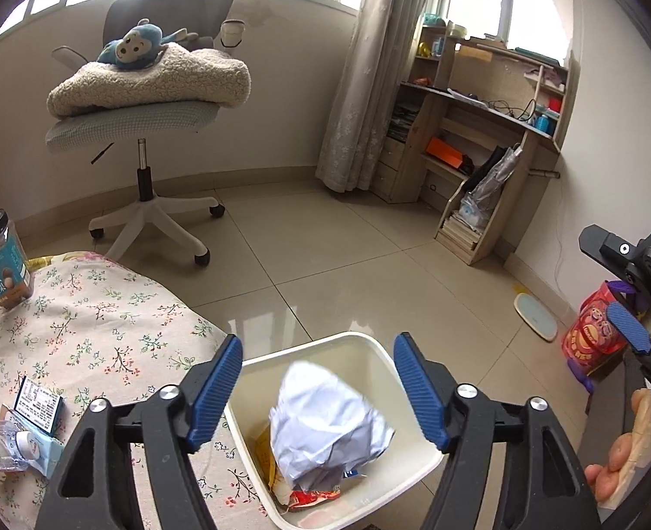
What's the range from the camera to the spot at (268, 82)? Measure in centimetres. Approx. 105.9 centimetres.
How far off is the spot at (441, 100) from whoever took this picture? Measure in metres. Approx. 1.197 metres.
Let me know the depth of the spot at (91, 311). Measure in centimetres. Approx. 27.6 centimetres.
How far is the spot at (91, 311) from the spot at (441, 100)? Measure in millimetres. Approx. 1689 millimetres.
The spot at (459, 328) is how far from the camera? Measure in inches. Approx. 31.4 inches.
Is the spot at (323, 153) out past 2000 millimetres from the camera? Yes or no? No.
